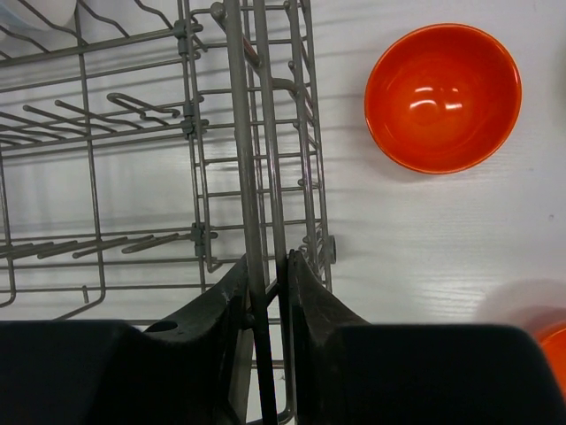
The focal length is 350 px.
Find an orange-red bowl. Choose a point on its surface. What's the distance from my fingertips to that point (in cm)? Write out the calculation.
Where the fingertips would meet: at (272, 260), depth ≈ 14.9 cm
Orange-red bowl: at (442, 97), depth ≈ 29.0 cm
Forward = object depth - fingertip depth = 29.0 - 14.9 = 14.1 cm
Right of the fingertips ≈ 13.7 cm
Down from the fingertips ≈ -11.7 cm
Total distance = √(forward² + right² + down²) = √(14.1² + 13.7² + (-11.7)²) = 22.9 cm
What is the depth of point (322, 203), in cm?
32.9
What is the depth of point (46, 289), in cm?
40.2
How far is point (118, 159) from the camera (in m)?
0.368
